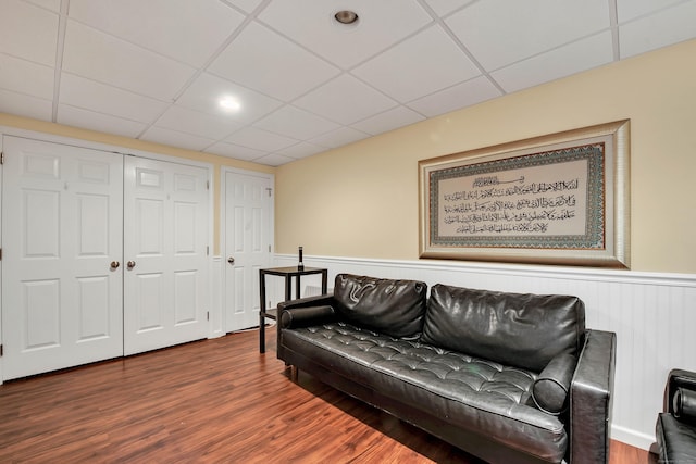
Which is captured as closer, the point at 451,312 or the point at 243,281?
the point at 451,312

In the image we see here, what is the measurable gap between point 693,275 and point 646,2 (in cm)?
142

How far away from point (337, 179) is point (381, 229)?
0.91 meters

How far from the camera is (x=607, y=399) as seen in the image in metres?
1.26

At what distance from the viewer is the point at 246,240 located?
428 cm

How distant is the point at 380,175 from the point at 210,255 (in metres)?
2.36

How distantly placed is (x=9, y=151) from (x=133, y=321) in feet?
6.23

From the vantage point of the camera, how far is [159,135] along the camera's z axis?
322cm

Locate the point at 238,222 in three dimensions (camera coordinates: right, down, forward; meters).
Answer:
(-1.49, -0.13, 4.20)

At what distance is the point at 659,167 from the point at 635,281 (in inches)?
26.7

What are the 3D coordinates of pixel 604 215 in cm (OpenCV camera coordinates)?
(163, -10, 196)

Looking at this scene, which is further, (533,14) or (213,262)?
(213,262)

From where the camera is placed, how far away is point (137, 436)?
1.96m

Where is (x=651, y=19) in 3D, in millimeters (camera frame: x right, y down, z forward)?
(1498, -1050, 1520)

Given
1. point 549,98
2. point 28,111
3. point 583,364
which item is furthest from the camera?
point 28,111

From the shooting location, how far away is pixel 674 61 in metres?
1.75

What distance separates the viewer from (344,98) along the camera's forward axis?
240 centimetres

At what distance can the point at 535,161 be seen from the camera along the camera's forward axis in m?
2.23

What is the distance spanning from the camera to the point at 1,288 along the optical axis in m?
2.65

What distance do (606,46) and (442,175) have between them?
4.24 feet

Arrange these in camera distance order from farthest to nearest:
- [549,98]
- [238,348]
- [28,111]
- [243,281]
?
[243,281]
[238,348]
[28,111]
[549,98]

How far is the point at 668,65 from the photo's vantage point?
1763mm

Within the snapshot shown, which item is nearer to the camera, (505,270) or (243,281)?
(505,270)
